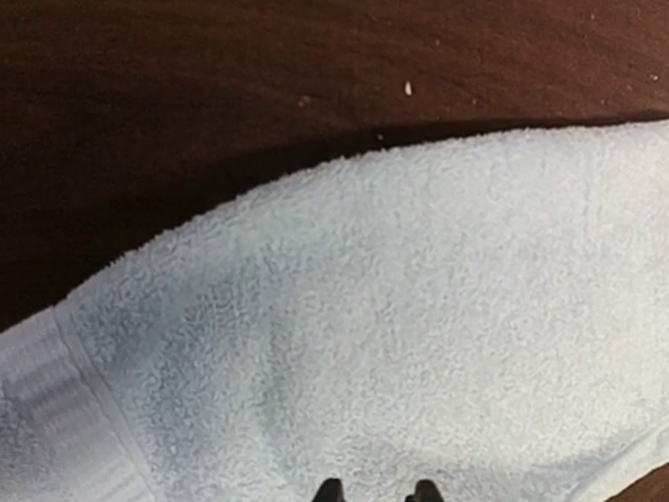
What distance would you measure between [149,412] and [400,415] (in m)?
0.080

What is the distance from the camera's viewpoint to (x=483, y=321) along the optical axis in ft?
0.591

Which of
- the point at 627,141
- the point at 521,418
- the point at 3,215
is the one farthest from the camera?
the point at 627,141

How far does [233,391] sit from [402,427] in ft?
0.193

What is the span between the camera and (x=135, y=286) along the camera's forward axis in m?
0.135

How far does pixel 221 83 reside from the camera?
5.97 inches

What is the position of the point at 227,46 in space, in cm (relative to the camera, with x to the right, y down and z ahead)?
(-3.4, -6.3, 15.2)

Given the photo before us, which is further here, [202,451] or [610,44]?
[610,44]

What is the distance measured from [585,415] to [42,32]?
9.71 inches

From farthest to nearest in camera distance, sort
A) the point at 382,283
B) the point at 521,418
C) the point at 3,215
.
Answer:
the point at 521,418
the point at 382,283
the point at 3,215

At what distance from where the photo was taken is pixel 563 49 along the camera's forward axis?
0.206 meters

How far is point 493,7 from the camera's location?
0.191m

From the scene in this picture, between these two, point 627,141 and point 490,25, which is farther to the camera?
point 627,141

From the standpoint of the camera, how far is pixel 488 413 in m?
0.181

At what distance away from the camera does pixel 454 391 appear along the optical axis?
175 millimetres

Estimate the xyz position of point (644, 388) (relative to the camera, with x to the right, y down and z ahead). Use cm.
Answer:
(14.8, 6.8, 21.7)

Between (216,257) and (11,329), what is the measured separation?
0.205ft

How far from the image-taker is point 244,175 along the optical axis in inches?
6.09

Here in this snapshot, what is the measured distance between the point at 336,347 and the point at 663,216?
0.585 feet

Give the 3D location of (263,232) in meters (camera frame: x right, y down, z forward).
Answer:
(-0.020, -0.005, 0.149)

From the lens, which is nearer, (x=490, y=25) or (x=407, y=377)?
(x=407, y=377)

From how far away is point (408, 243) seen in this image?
0.167m
